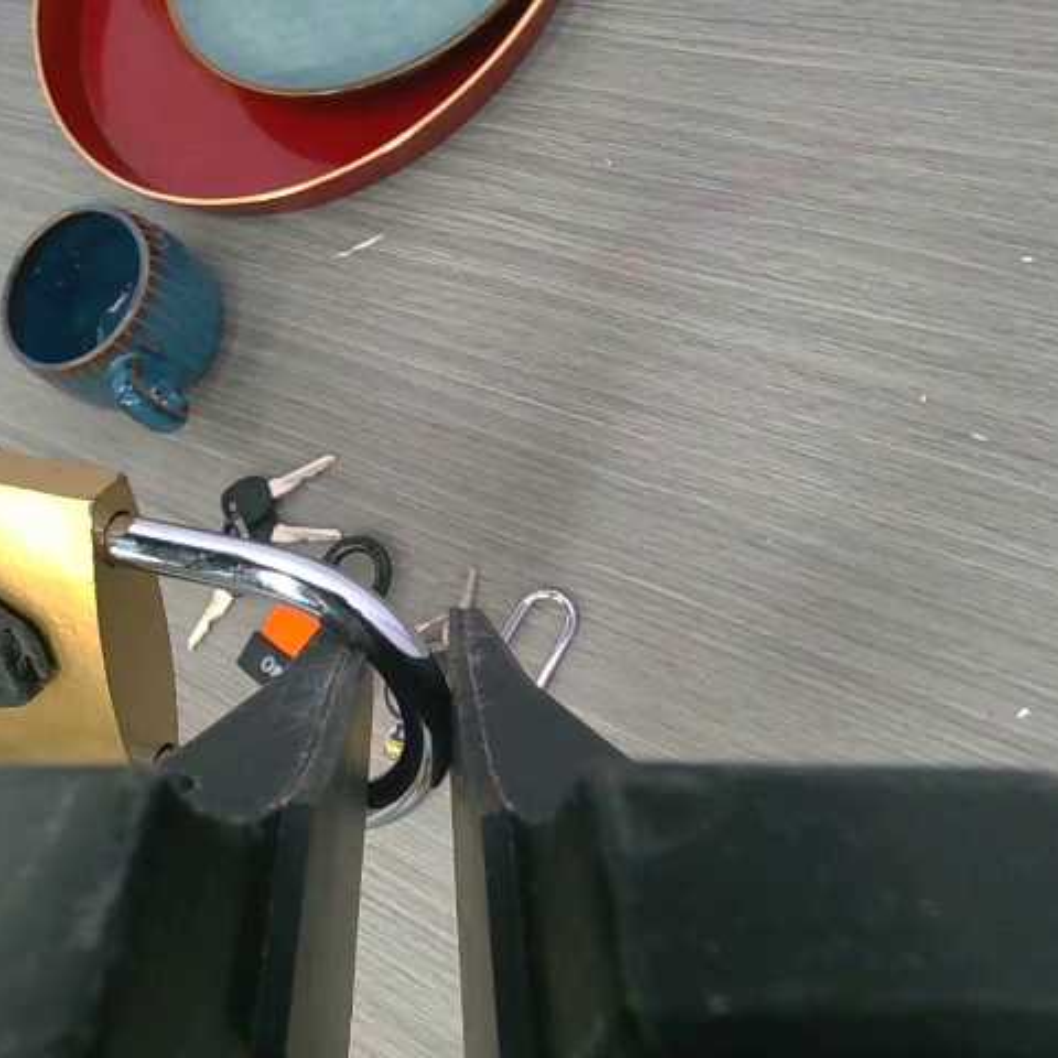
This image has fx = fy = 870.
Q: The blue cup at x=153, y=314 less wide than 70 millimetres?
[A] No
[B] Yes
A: A
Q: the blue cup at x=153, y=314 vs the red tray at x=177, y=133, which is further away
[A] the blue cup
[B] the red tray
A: B
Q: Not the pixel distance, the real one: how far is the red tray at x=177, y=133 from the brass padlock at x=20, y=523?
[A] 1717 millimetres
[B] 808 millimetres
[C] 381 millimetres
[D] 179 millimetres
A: C
